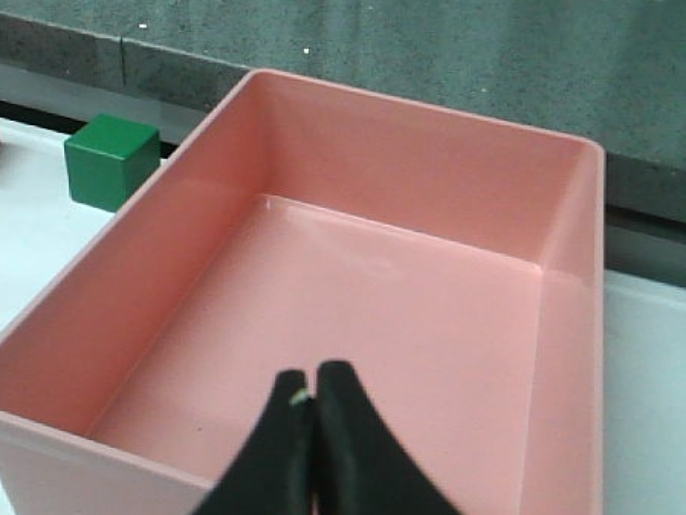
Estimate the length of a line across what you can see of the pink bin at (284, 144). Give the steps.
Real size ~ 25.2 cm
Edge pixels: (22, 312), (603, 346)
Size in the image = sqrt((603 - 22)**2 + (346 - 312)**2) = 582 px
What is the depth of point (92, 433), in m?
0.381
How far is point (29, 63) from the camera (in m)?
0.589
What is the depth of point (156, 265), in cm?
42.0
